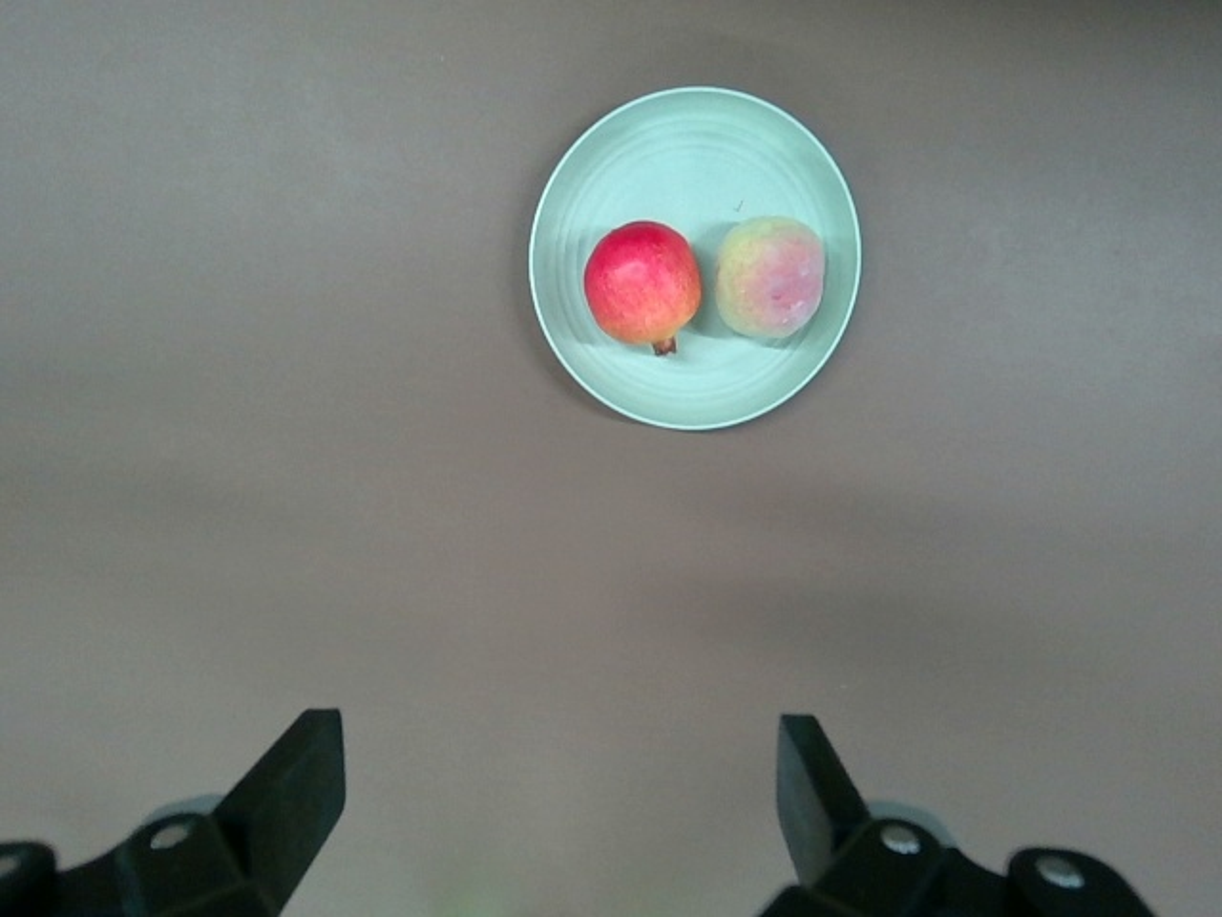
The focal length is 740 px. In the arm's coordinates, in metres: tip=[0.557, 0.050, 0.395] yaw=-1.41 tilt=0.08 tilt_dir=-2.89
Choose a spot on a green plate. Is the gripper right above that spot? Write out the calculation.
Green plate: pixel (697, 161)
Where the gripper would land: (591, 437)
Error right in the picture ≈ 0.076 m
Error up in the picture ≈ 0.192 m
Picture right, in the arm's axes = (cos(yaw), sin(yaw)) = (cos(-1.41), sin(-1.41)) = (0.160, -0.987)
Picture up, in the arm's axes = (-sin(yaw), cos(yaw)) = (0.987, 0.160)
Move = error right × picture right + error up × picture up = 0.076 × (0.160, -0.987) + 0.192 × (0.987, 0.160) = (0.202, -0.044) m
Target = tip + move = (0.557, 0.050) + (0.202, -0.044) = (0.759, 0.006) m
Length of the move = √(0.202² + (-0.044)²) = 0.207 m
Lined up (within 0.02 m)? 0.207 ≥ 0.02, so no
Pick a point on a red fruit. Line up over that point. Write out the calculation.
Red fruit: pixel (642, 276)
Where the gripper would land: (591, 437)
Error right in the picture ≈ 0.034 m
Error up in the picture ≈ 0.113 m
Picture right, in the arm's axes = (cos(yaw), sin(yaw)) = (cos(-1.41), sin(-1.41)) = (0.160, -0.987)
Picture up, in the arm's axes = (-sin(yaw), cos(yaw)) = (0.987, 0.160)
Move = error right × picture right + error up × picture up = 0.034 × (0.160, -0.987) + 0.113 × (0.987, 0.160) = (0.117, -0.015) m
Target = tip + move = (0.557, 0.050) + (0.117, -0.015) = (0.674, 0.035) m
Length of the move = √(0.117² + (-0.015)²) = 0.118 m
Already lined up (within 0.02 m)? 0.118 ≥ 0.02, so no
